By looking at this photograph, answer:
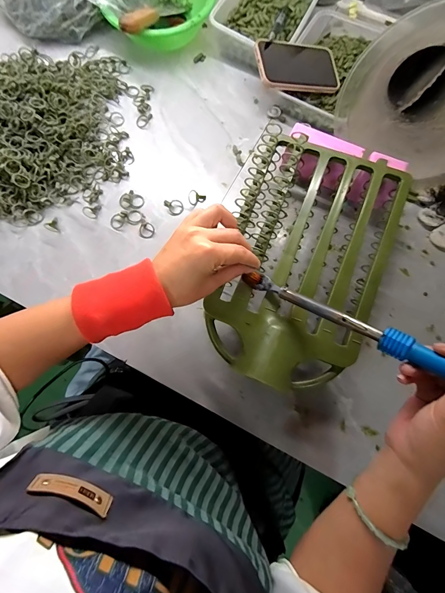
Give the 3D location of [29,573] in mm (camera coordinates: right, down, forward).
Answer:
(-107, 154, 167)

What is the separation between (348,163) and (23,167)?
485mm

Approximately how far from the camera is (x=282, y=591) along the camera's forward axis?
0.299 metres

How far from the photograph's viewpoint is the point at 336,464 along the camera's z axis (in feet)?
1.242

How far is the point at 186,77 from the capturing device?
56.0 cm

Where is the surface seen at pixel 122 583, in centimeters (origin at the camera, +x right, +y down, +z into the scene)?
(-5.9, 17.0, 17.8)

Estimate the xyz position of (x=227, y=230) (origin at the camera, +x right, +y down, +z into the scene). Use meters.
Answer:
(0.006, -0.072, 0.328)

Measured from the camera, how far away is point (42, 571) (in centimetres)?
17.0

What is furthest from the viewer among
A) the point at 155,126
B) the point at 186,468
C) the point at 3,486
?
the point at 155,126

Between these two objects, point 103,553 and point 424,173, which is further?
point 424,173

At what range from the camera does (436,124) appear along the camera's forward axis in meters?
0.470

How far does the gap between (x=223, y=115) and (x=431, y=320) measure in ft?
1.582

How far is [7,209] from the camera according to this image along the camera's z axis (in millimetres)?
465

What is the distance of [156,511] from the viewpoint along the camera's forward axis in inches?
9.48

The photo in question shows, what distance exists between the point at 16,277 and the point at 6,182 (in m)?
0.157

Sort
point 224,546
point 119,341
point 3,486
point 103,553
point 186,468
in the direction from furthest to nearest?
point 119,341, point 186,468, point 224,546, point 3,486, point 103,553

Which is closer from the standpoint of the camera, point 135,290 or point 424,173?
point 135,290

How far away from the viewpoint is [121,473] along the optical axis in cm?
26.7

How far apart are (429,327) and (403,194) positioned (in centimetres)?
19.4

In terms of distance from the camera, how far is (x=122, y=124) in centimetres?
52.5

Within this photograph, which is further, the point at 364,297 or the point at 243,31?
the point at 243,31

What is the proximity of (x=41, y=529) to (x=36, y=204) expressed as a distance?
44.3cm

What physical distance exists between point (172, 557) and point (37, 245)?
444 mm
